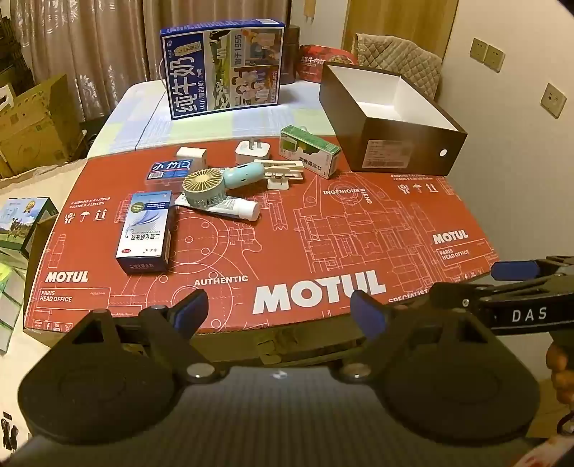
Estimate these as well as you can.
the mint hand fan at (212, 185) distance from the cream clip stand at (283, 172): 0.121 m.
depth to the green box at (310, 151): 0.455 m.
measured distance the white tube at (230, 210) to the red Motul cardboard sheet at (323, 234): 0.139 m.
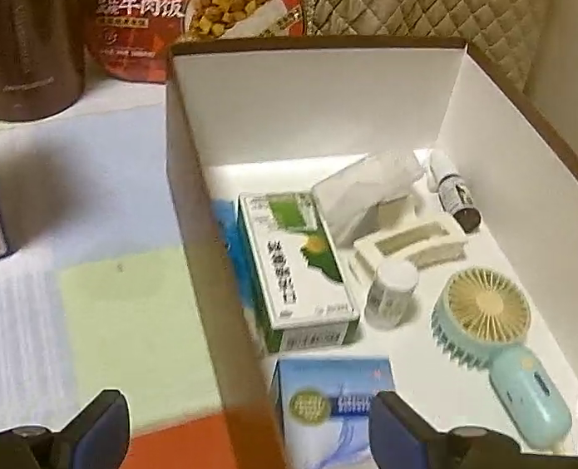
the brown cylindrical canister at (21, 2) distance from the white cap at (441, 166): 0.370 m.
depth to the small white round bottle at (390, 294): 0.376 m.
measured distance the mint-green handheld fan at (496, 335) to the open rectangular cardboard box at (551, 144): 0.137 m.
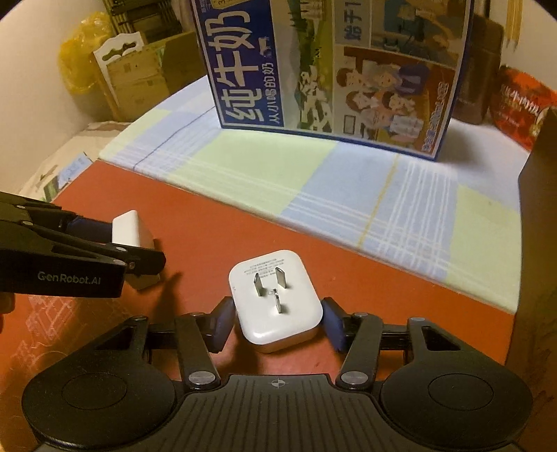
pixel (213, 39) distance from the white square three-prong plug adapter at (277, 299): 0.274 m.
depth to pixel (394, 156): 0.260 m.
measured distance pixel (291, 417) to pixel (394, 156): 0.282 m.
